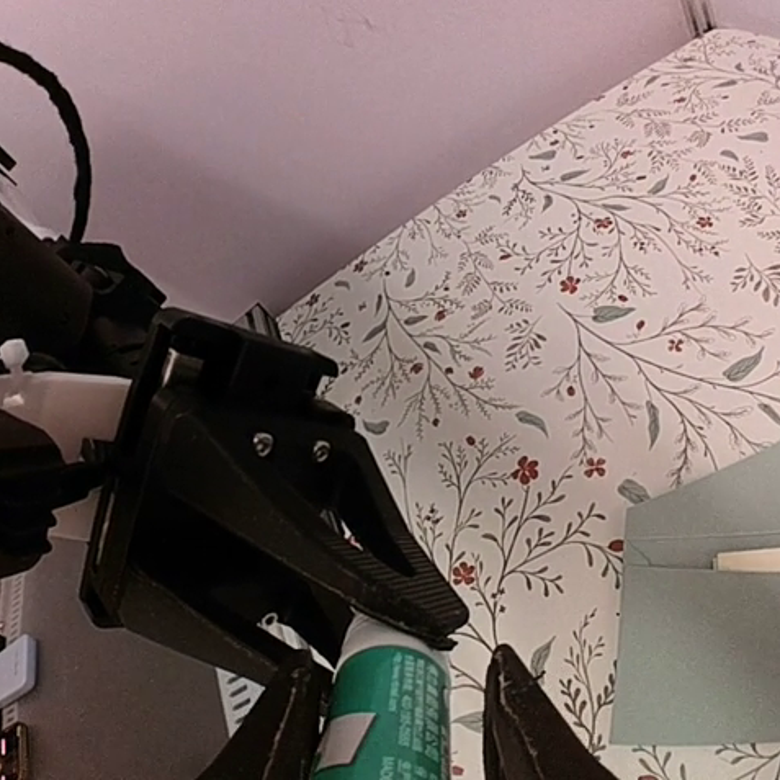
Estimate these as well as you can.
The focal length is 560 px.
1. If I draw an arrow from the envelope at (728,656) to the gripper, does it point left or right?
left
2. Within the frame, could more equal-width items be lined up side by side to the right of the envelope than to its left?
no
